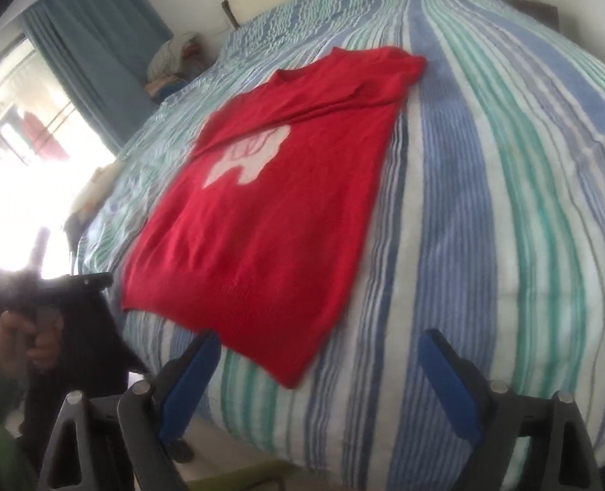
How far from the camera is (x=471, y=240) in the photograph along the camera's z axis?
0.138 meters

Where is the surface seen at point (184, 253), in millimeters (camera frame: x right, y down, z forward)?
(-125, 7, 264)

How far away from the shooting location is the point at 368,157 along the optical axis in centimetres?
21.4

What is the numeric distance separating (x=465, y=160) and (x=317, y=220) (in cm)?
12.6

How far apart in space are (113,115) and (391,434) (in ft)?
7.640

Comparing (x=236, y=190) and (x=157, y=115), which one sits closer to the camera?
(x=236, y=190)

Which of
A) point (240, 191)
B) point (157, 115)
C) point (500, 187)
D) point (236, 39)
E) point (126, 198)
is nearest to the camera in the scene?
point (500, 187)

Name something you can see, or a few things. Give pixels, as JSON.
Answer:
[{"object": "bright window", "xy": [20, 134]}, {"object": "blue curtain", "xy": [93, 47]}]

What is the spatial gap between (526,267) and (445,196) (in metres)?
0.075

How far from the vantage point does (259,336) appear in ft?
0.583

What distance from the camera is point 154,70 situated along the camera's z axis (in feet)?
5.505

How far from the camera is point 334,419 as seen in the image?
0.130m

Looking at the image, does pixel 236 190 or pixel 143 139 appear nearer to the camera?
pixel 236 190

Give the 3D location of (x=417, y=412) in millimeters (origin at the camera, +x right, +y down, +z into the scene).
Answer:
(58, 85, 108)

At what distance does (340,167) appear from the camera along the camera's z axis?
0.730 feet

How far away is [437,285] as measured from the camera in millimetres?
137

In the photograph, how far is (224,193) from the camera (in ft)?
0.934

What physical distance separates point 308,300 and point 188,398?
110mm
